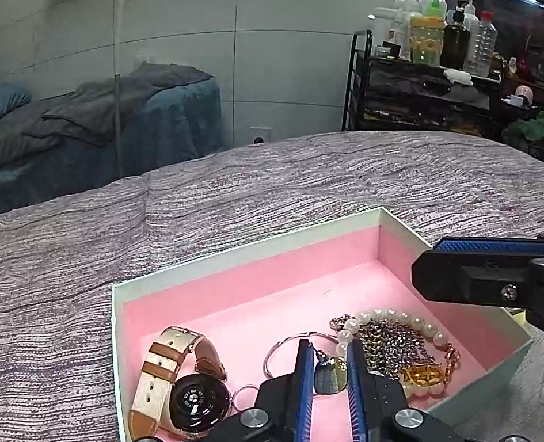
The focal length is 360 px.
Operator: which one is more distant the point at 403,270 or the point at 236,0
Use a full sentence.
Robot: Ranking the point at 403,270 and the point at 236,0 by depth, the farther comes out as the point at 236,0.
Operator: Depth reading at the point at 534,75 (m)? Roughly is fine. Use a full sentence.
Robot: The distance from the camera to the point at 534,75 is 3.3 meters.
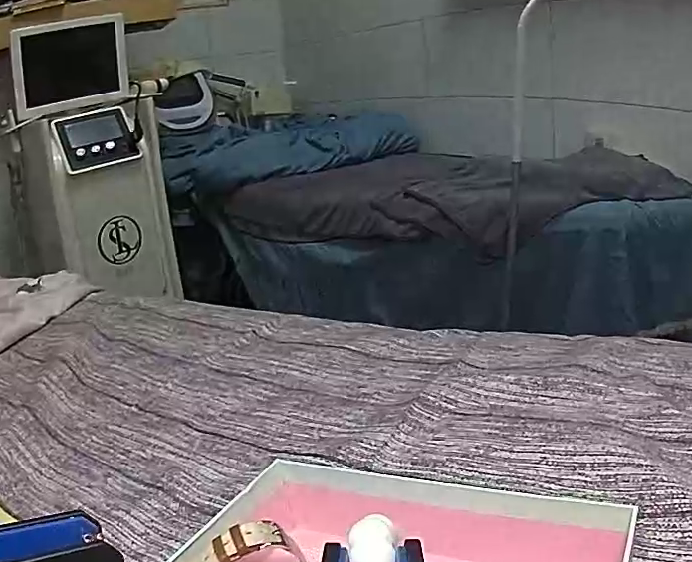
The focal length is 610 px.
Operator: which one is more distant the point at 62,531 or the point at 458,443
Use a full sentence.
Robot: Ranking the point at 62,531 and the point at 458,443 by depth, the farther comes out as the point at 458,443.
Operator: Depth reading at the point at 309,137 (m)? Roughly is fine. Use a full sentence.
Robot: The distance from the camera to the point at 309,137 is 2.0 meters.
